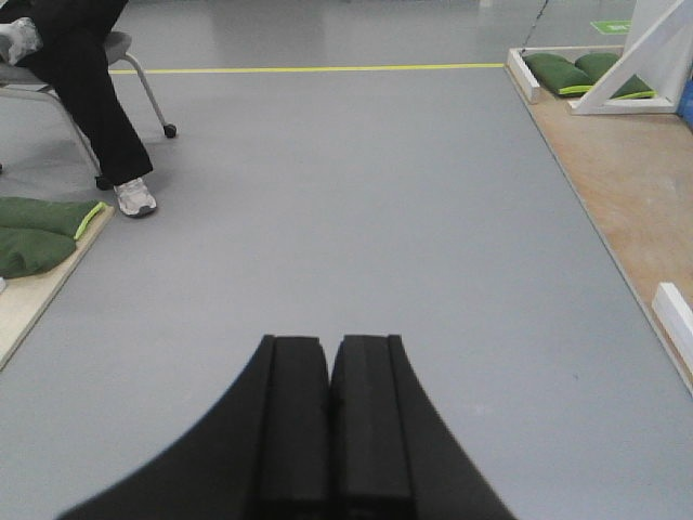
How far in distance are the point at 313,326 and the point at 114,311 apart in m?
0.535

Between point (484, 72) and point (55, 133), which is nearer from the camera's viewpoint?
point (55, 133)

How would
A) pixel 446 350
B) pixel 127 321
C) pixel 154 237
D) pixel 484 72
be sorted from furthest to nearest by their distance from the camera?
pixel 484 72
pixel 154 237
pixel 127 321
pixel 446 350

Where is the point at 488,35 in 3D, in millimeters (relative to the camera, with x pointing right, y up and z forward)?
(918, 1179, 3213)

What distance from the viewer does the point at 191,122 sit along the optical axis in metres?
2.389

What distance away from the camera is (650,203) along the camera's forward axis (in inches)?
65.98

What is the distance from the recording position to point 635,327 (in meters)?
1.283

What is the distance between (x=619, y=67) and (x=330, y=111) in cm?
117.2

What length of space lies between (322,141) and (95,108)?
2.807 feet

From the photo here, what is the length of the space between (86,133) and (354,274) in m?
0.977

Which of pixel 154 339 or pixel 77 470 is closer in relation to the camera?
pixel 77 470

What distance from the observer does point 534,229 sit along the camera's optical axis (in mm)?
1626

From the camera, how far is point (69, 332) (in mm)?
1364

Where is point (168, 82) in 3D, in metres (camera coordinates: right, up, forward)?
(-0.869, 0.787, 2.818)

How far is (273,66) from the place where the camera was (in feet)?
9.707

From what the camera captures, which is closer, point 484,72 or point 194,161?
point 194,161

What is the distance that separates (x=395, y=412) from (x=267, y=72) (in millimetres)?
2947

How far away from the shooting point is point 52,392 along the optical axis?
1.210 meters

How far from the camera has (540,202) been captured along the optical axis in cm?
174.2

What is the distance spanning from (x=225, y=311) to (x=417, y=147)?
3.512 ft

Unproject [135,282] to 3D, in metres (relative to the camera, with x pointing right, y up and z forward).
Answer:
(-0.559, -0.138, 1.513)

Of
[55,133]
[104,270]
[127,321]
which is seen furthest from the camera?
[55,133]

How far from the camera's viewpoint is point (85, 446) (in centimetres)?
109.0
